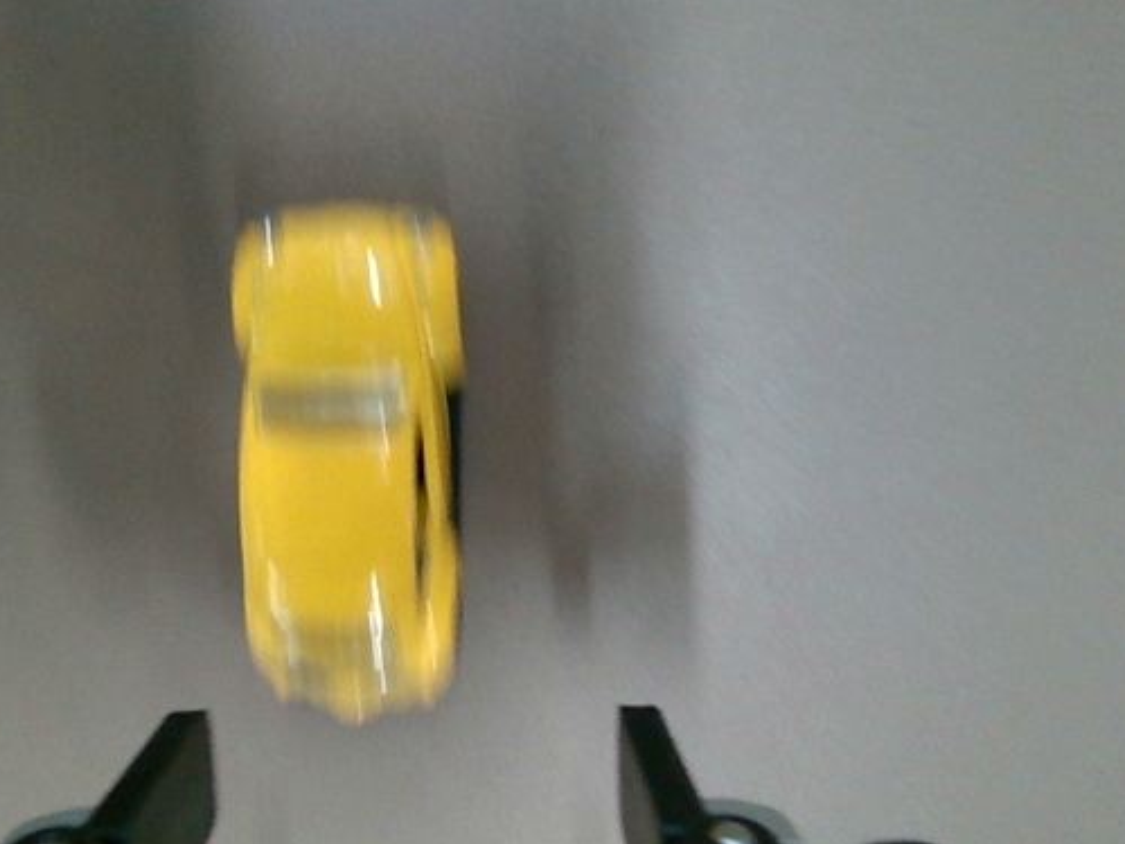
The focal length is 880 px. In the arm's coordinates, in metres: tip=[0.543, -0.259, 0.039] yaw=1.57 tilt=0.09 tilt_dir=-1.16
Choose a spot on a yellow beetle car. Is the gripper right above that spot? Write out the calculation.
Yellow beetle car: pixel (346, 287)
Where the gripper would land: (439, 651)
Error right in the picture ≈ -0.011 m
Error up in the picture ≈ 0.083 m
Picture right, in the arm's axes = (cos(yaw), sin(yaw)) = (cos(1.57), sin(1.57)) = (0.001, 1.000)
Picture up, in the arm's axes = (-sin(yaw), cos(yaw)) = (-1.000, 0.001)
Move = error right * picture right + error up * picture up = -0.011 * (0.001, 1.000) + 0.083 * (-1.000, 0.001) = (-0.083, -0.011) m
New position = tip + move = (0.543, -0.259) + (-0.083, -0.011) = (0.460, -0.270) m
Length of the move = sqrt((-0.083)^2 + (-0.011)^2) = 0.084 m
Lined up (within 0.02 m)? 0.084 >= 0.02, so no
